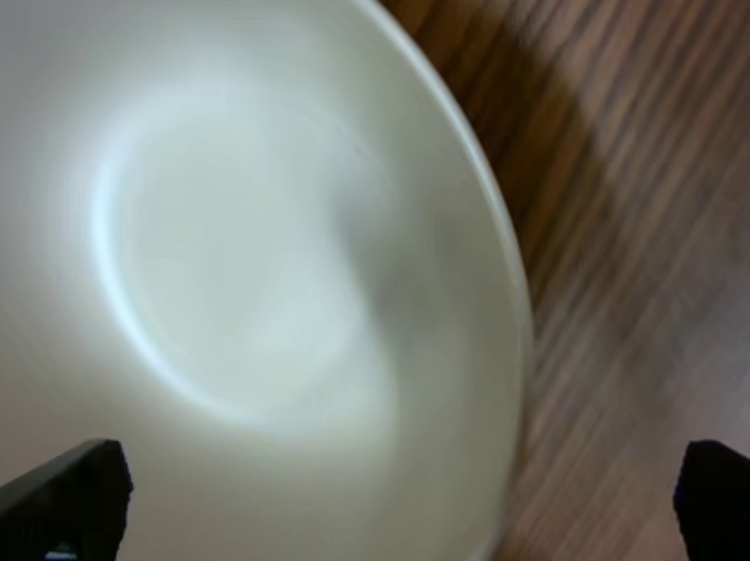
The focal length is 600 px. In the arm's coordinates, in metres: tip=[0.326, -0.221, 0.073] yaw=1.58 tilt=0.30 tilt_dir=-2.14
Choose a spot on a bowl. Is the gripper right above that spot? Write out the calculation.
Bowl: at (163, 248)
Spot straight below the gripper: (467, 305)
Error right in the image ~ -0.102 m
Error up in the image ~ 0.010 m
Image right, in the arm's axes = (cos(yaw), sin(yaw)) = (cos(1.58), sin(1.58)) = (-0.009, 1.000)
Image up, in the arm's axes = (-sin(yaw), cos(yaw)) = (-1.000, -0.009)
Move = error right * image right + error up * image up = -0.102 * (-0.009, 1.000) + 0.010 * (-1.000, -0.009) = (-0.009, -0.102) m
New position = tip + move = (0.326, -0.221) + (-0.009, -0.102) = (0.317, -0.323) m
Distance to move = sqrt((-0.009)**2 + (-0.102)**2) = 0.102 m
Lined up (within 0.02 m)? 0.102 >= 0.02, so no
